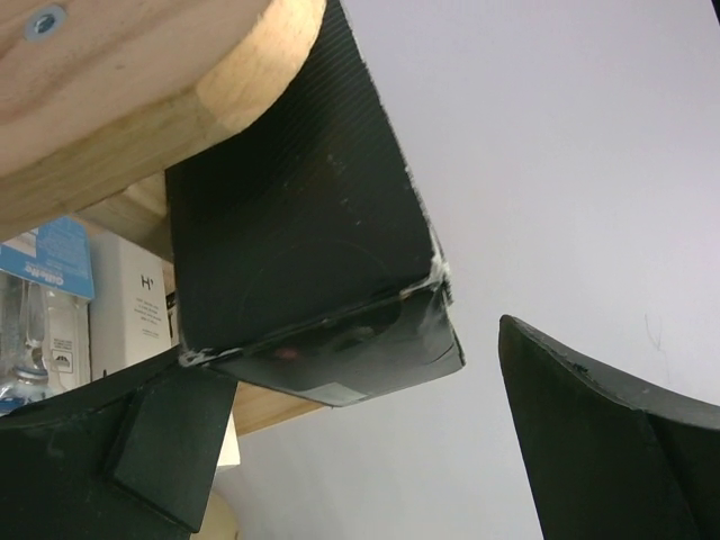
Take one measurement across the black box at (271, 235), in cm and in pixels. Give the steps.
Physical size: about 5.4 cm
Endpoints: (176, 275), (409, 179)
Apparent size = sqrt((409 - 176)^2 + (275 - 179)^2) = 252 px
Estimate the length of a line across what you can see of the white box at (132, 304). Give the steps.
Physical size: about 6.0 cm
Endpoints: (90, 307), (165, 302)
Apparent size = sqrt((165 - 90)^2 + (307 - 302)^2) = 75 px
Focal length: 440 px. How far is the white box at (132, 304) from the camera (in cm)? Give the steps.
Depth = focal length * physical size / apparent size = 440 * 6.0 / 75 = 35.2 cm
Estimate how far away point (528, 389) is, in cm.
11.9
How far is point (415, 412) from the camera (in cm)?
62.4
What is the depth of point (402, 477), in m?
0.635
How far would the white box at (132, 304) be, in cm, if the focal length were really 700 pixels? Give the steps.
Depth = focal length * physical size / apparent size = 700 * 6.0 / 75 = 56.0 cm
